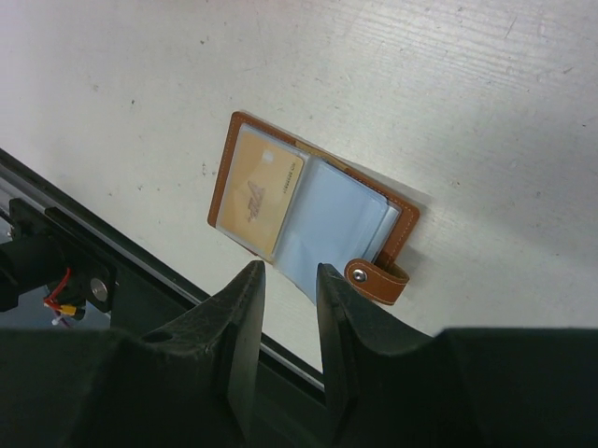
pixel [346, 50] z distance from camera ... 231 mm
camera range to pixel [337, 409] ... 82 mm
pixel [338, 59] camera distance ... 235 mm
